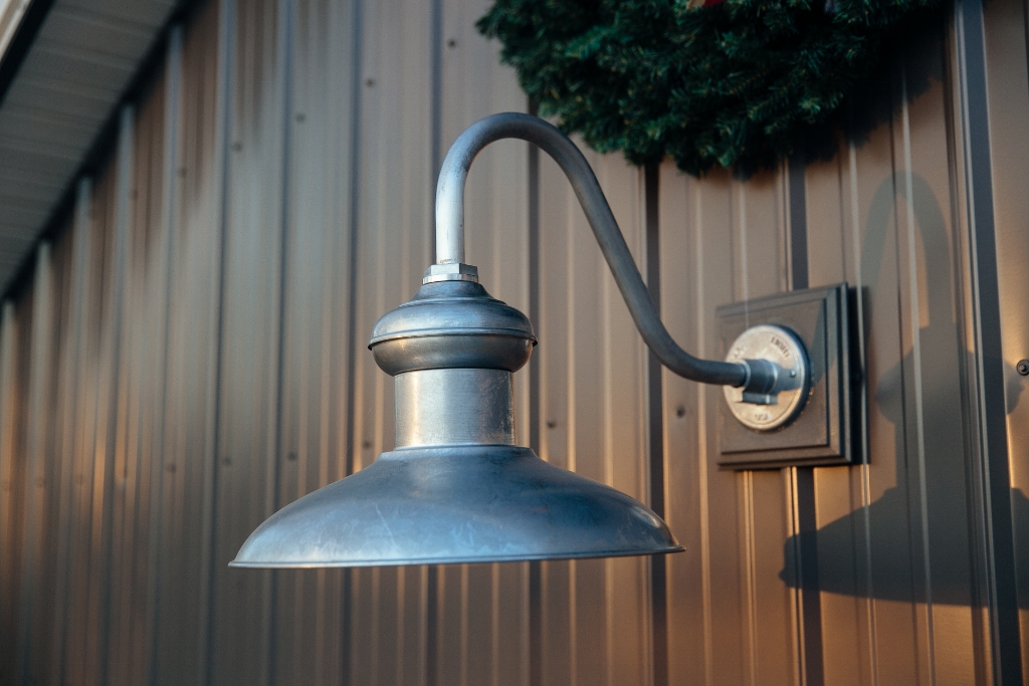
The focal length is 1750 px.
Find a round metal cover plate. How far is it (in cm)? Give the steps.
Location: (785, 359)
Edge pixels: (766, 430), (773, 326)
Apparent span = √((773 - 766)² + (430 - 326)²) = 104 px
Real span ≈ 12.1 cm
Distance = focal length × real span / apparent span = 1750 × 12.1 / 104 = 203.6 cm
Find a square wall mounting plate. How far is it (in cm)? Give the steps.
Location: (826, 383)
Edge pixels: (789, 465), (812, 288)
Apparent span = √((812 - 789)² + (465 - 288)²) = 178 px
Real span ≈ 20.3 cm
Distance = focal length × real span / apparent span = 1750 × 20.3 / 178 = 199.6 cm
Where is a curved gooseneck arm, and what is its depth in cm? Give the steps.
Location: (600, 229)
Edge pixels: (458, 137), (770, 387)
Apparent span = √((770 - 458)² + (387 - 137)²) = 400 px
Real span ≈ 36.2 cm
Distance = focal length × real span / apparent span = 1750 × 36.2 / 400 = 158.4 cm
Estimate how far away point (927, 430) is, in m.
1.888
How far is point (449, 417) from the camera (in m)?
1.314
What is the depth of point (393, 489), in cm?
125.3
